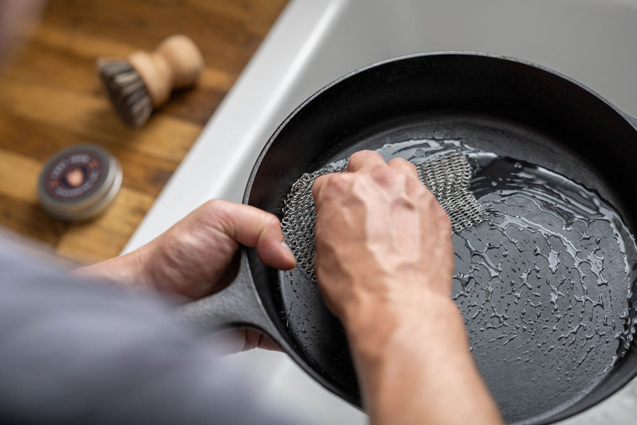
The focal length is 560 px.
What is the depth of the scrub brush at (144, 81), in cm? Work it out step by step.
Edges: (105, 93), (204, 62)
Actual size parallel to the image plane ≈ 14.1 cm
Size in pixels = sqrt((204 - 105)^2 + (93 - 62)^2) = 104 px
Distance from the camera = focal length * actual size / size in pixels = 560 * 14.1 / 104 = 75.9 cm
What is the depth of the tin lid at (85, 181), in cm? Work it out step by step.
Edges: (37, 181), (122, 181)
Actual size parallel to the image plane ≈ 11.3 cm
Size in pixels = 122 - 37 = 85 px
Distance from the camera = focal length * actual size / size in pixels = 560 * 11.3 / 85 = 74.4 cm
